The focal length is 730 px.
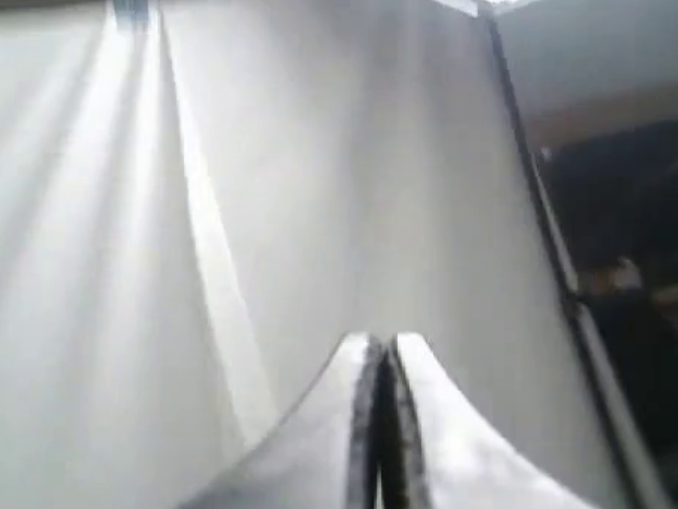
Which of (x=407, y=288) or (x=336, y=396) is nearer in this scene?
(x=336, y=396)

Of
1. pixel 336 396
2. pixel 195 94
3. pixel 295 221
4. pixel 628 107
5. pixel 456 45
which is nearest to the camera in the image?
pixel 336 396

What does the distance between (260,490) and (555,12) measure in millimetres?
3823

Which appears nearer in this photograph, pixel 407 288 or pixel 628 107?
pixel 407 288

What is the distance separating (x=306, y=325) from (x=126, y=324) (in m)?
0.268

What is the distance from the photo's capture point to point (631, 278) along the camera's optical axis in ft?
11.857

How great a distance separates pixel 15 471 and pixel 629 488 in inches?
35.86

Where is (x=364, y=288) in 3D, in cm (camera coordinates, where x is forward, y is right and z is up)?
(119.1, 4.1, -5.5)

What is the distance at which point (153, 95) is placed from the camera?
1088mm

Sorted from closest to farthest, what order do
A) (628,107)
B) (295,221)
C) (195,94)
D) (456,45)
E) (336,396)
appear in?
(336,396) < (195,94) < (295,221) < (456,45) < (628,107)

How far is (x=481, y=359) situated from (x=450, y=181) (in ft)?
0.990

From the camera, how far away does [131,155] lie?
1.101 meters

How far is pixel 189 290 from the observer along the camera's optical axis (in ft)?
3.666

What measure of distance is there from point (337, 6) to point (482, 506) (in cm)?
122.3

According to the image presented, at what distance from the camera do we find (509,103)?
4.145 ft

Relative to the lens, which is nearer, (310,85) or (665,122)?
(310,85)

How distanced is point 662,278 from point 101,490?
3.198 metres

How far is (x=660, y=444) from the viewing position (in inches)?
138.93

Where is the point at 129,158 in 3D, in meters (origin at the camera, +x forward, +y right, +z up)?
(1.102, -0.311, 0.144)

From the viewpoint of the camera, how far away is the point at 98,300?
1100 mm

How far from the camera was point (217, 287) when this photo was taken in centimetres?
111.0

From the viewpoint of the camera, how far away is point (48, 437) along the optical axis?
1094mm

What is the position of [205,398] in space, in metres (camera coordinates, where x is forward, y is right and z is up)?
(1.110, -0.197, -0.213)
